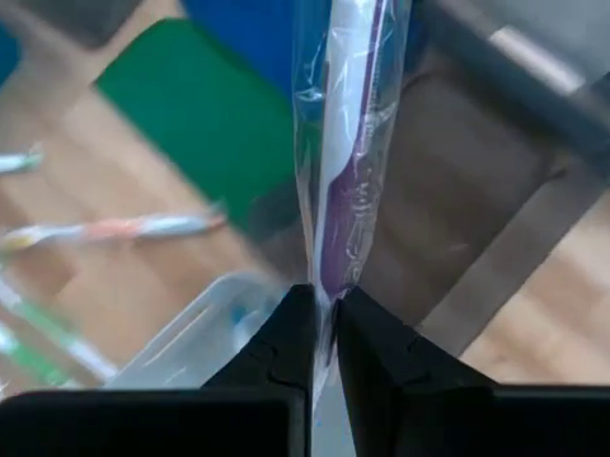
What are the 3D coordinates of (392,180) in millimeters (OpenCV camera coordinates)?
(63, -35, 302)

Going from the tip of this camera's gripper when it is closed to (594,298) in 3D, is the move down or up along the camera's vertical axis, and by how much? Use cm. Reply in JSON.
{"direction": "down", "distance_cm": 3.0}

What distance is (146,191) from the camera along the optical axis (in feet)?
1.062

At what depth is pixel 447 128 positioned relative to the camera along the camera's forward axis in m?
0.300

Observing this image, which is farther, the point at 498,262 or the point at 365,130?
the point at 498,262

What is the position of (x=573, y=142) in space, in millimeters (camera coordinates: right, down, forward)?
(183, -59, 285)

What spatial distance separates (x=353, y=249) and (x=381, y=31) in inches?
1.89

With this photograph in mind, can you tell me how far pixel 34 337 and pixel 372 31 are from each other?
357 mm

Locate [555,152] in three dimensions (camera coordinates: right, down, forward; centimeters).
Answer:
(17.5, -5.3, 29.2)

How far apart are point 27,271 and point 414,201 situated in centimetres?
31.5

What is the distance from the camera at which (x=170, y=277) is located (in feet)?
1.031

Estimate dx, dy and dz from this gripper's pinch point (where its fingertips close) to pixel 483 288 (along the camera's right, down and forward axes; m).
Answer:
(0.118, 0.024, 0.180)

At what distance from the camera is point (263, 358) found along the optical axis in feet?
0.215

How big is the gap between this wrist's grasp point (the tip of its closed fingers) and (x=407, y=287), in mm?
198

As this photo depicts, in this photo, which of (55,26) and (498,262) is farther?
(55,26)

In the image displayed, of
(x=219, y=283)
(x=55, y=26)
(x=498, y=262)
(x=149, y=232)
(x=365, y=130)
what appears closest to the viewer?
(x=365, y=130)

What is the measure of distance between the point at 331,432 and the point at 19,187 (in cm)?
31.9

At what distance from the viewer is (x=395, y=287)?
295 millimetres

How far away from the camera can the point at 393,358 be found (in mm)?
66

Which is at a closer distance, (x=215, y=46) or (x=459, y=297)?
(x=459, y=297)

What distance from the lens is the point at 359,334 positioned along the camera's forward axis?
76 millimetres

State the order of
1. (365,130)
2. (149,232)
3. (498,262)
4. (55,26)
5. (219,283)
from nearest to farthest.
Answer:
(365,130) → (219,283) → (498,262) → (149,232) → (55,26)

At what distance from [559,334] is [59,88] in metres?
0.434

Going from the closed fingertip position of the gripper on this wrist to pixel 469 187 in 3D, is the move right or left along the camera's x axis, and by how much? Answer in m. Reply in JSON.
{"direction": "right", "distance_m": 0.110}

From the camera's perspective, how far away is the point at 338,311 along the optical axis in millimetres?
90

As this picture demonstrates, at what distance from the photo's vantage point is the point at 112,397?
0.034m

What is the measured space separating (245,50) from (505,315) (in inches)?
10.86
